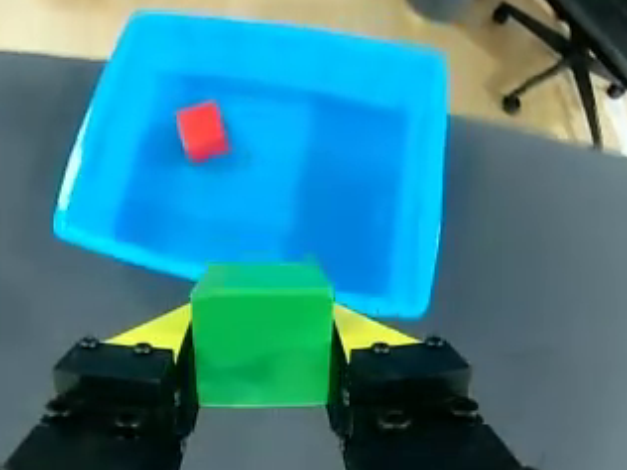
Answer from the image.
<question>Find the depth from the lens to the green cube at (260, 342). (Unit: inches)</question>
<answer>The green cube at (260, 342) sits about 3.9 inches away.</answer>
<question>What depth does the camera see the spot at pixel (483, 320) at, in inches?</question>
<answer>The depth is 11.4 inches.</answer>
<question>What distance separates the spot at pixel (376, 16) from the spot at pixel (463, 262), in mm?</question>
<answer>Roughly 1118 millimeters in a straight line.</answer>
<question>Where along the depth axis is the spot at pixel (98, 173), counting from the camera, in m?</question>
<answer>I'd estimate 0.253 meters.</answer>
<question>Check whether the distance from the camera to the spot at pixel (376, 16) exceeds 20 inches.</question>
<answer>yes</answer>
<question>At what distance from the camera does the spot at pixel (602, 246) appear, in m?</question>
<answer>Its depth is about 0.304 meters.</answer>
